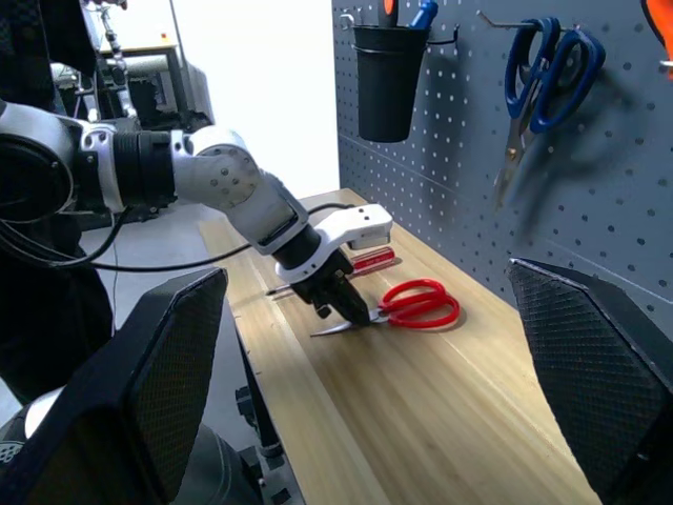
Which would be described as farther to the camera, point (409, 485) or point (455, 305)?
point (455, 305)

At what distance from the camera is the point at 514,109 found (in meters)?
0.355

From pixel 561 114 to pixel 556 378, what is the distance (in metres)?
0.307

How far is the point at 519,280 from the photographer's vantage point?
3.88 inches

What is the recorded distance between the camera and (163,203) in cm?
34.9

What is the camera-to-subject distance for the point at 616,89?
1.013 feet

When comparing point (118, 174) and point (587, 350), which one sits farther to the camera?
point (118, 174)

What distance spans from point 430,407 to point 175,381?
341 mm

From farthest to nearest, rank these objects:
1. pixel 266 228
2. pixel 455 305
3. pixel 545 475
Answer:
pixel 455 305 > pixel 266 228 > pixel 545 475

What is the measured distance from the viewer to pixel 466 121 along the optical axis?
47.7 cm

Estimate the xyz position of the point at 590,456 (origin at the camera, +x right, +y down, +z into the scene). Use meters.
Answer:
(0.046, 0.037, 0.073)

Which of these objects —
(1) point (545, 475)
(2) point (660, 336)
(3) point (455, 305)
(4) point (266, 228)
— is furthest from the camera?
(3) point (455, 305)

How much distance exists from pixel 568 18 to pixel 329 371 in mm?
373

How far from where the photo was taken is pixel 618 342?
2.59 inches

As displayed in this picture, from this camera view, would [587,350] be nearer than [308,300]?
Yes

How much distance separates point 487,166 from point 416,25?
169 mm

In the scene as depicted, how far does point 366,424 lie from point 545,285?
12.13 inches

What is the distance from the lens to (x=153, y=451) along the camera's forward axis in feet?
0.207

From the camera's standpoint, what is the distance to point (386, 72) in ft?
1.436

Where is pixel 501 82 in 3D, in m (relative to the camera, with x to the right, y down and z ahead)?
(0.171, -0.169, 0.413)

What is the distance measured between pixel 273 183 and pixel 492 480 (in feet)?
0.979

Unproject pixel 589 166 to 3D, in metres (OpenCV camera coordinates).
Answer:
(0.217, -0.071, 0.346)

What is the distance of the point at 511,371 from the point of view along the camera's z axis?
0.395 meters
